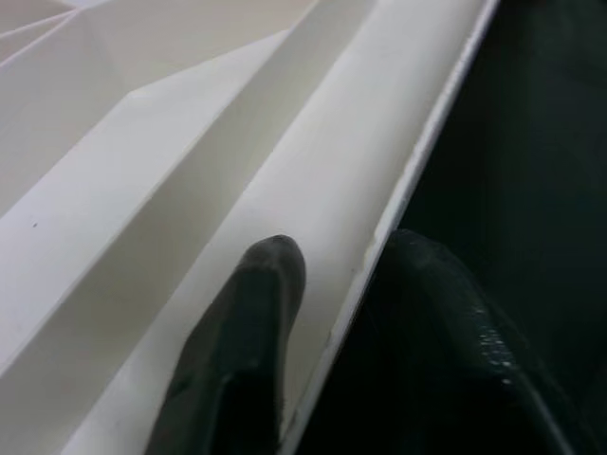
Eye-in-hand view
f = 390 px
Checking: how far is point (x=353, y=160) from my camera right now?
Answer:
0.147 metres
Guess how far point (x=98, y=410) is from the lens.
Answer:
0.109 metres
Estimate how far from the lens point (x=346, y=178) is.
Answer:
0.142 metres
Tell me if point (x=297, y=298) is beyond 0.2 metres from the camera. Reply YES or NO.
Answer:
NO
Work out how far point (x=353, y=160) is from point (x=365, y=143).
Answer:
0.010 metres
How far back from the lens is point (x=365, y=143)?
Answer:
0.151 metres
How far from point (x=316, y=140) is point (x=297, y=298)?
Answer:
0.091 metres
